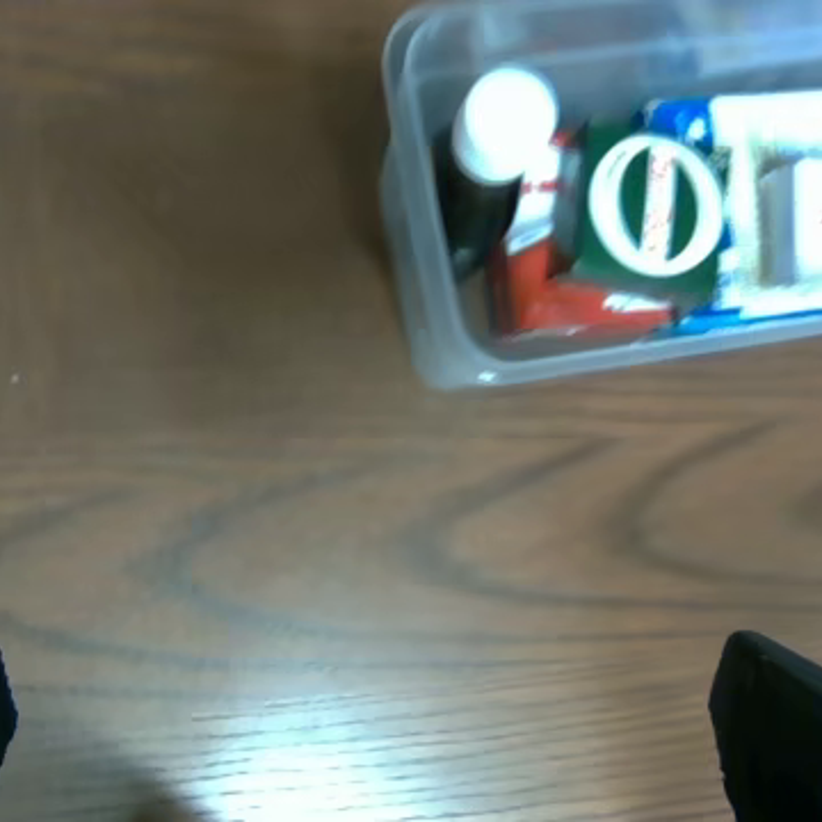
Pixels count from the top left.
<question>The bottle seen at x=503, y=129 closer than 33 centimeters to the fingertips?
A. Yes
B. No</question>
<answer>A</answer>
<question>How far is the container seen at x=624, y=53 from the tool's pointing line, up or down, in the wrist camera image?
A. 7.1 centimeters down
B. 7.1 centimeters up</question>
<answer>B</answer>
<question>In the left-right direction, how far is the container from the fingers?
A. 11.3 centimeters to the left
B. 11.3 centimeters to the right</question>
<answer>B</answer>
